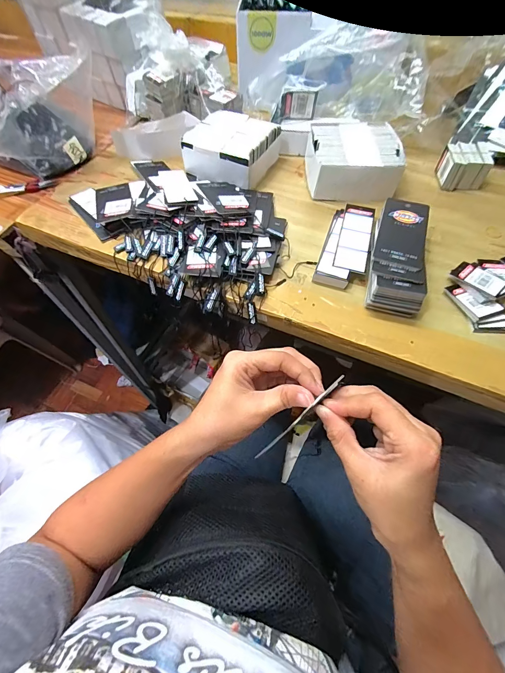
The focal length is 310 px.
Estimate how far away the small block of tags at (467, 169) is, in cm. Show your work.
Edges: (435, 166), (493, 165)
Actual size ≈ 8.2 cm
Size in the image = √((493 - 435)² + (166 - 165)²) = 58 px
Distance from the camera = focal length × actual size / size in the image = 310 × 8.2 / 58 = 43.8 cm
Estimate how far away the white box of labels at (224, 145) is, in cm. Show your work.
Edges: (181, 147), (280, 147)
Actual size ≈ 15.0 cm
Size in the image = 280 - 181 = 99 px
Distance from the camera = focal length × actual size / size in the image = 310 × 15.0 / 99 = 47.0 cm
